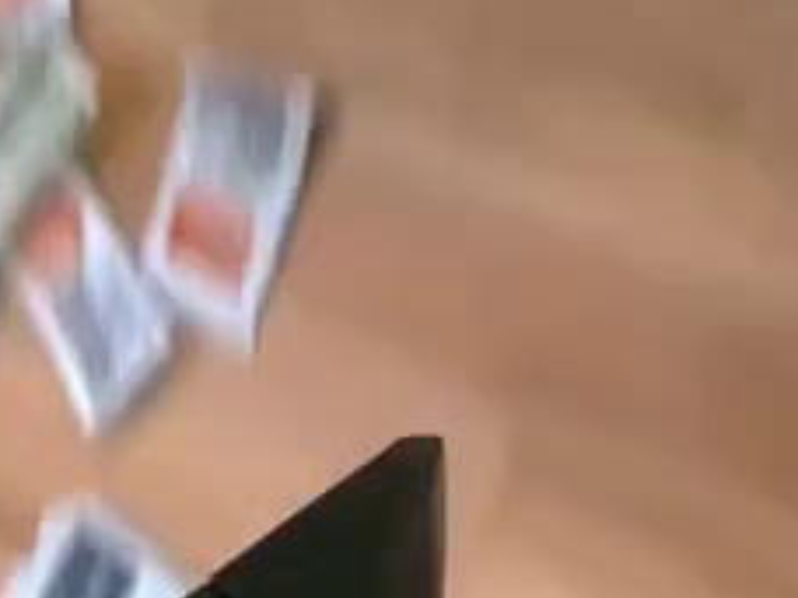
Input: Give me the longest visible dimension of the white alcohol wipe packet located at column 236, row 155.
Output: 5.4 centimetres
